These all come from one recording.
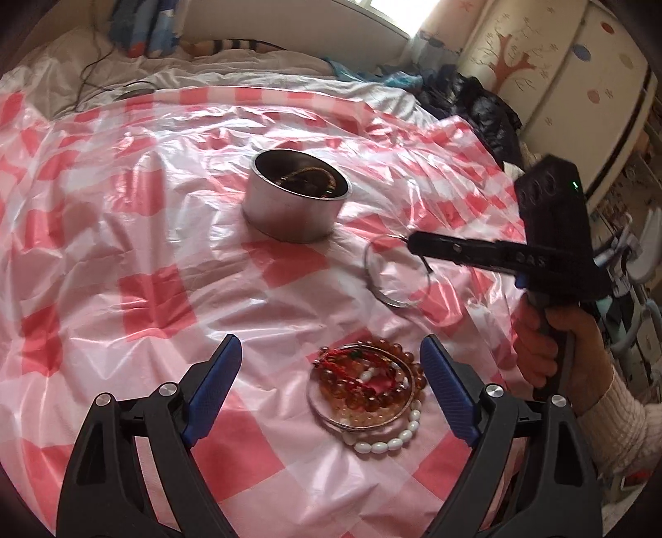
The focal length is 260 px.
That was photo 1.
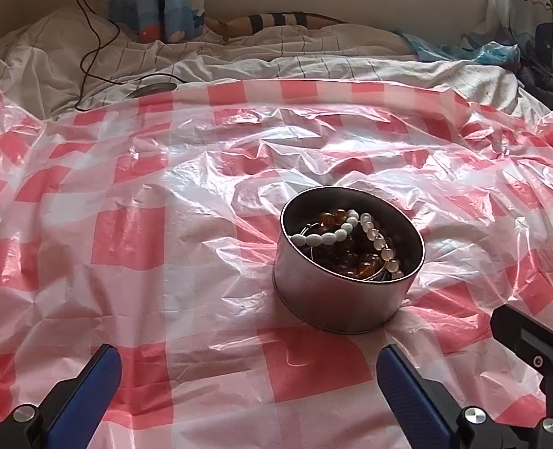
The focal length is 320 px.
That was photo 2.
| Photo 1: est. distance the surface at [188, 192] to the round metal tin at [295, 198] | 4.3 in |
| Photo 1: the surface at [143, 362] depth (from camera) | 4.6 in |
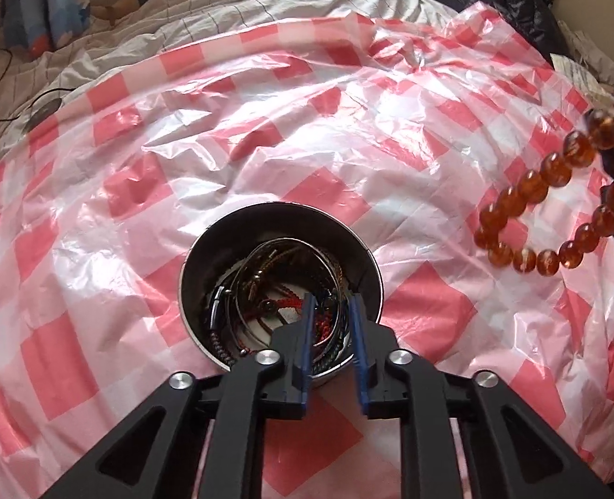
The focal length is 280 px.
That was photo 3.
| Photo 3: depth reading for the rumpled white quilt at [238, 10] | 15.9 in |
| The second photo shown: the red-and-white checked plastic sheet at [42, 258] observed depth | 7.7 in |
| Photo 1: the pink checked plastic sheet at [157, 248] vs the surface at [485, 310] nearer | the pink checked plastic sheet at [157, 248] |
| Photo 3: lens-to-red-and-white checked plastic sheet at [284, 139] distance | 9.7 in |
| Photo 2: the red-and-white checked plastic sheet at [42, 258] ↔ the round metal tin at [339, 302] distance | 8.5 in |
